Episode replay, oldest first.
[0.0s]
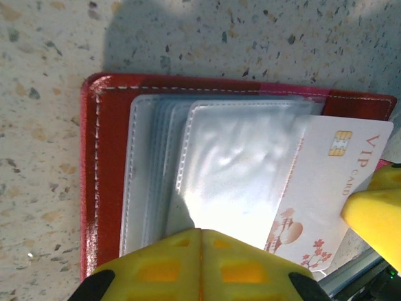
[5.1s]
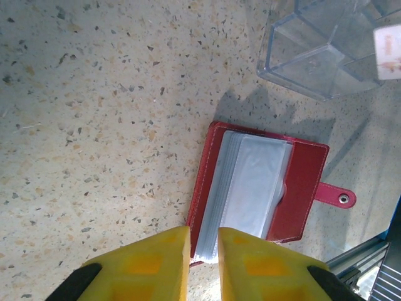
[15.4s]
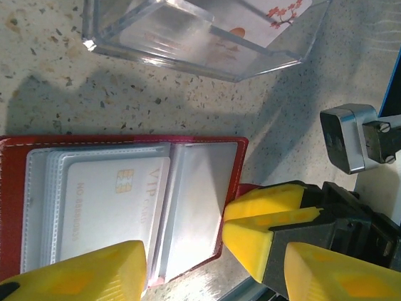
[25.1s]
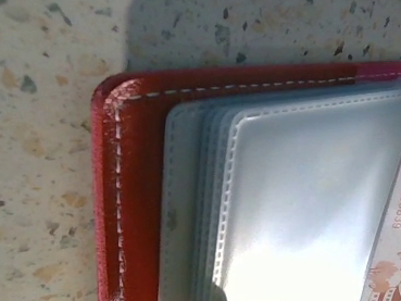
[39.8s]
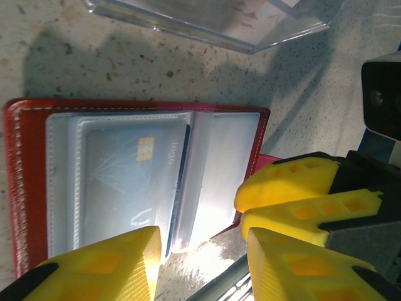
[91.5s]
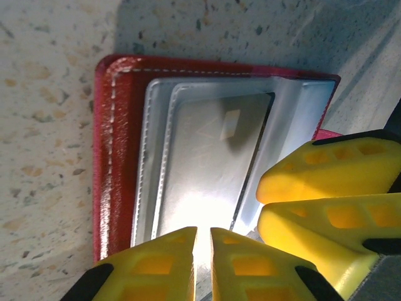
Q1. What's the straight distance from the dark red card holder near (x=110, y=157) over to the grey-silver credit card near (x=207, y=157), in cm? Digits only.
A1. 3.8

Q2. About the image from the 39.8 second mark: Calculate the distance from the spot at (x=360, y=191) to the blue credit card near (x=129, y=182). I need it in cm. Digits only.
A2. 11.0

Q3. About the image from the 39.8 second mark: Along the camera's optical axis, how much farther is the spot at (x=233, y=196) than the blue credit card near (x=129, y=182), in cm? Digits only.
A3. 8.1

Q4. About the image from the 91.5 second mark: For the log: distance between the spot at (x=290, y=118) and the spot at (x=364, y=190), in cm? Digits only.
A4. 4.7

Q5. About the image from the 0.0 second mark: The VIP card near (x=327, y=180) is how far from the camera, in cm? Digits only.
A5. 11.9

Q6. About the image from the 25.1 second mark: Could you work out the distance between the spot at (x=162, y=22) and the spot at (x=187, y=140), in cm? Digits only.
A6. 2.0

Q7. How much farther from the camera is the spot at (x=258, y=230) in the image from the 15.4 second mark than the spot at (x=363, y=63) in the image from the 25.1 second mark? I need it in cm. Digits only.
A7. 7.3

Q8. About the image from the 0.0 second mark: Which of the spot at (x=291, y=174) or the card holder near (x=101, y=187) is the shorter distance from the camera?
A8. card holder near (x=101, y=187)

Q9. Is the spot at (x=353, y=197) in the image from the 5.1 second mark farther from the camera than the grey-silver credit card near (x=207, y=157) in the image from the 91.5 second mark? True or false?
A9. true

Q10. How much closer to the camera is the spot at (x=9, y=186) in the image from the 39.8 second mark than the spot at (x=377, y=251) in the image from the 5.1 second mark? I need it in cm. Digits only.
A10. 47.9

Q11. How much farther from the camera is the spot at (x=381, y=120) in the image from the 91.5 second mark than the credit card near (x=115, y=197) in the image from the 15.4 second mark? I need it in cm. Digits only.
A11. 30.3

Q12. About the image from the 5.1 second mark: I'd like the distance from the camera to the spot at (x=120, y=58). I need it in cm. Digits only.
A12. 11.4

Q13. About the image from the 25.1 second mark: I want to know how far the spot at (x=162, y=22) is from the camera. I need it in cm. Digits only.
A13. 7.0

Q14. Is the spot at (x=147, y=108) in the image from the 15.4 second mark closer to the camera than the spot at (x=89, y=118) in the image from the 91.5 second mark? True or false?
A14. false

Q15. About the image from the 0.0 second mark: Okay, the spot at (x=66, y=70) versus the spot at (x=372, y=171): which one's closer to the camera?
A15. spot at (x=66, y=70)

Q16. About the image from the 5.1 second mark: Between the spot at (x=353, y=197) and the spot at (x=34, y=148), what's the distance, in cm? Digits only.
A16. 28.2

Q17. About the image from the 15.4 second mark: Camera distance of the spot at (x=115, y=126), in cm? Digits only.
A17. 13.4

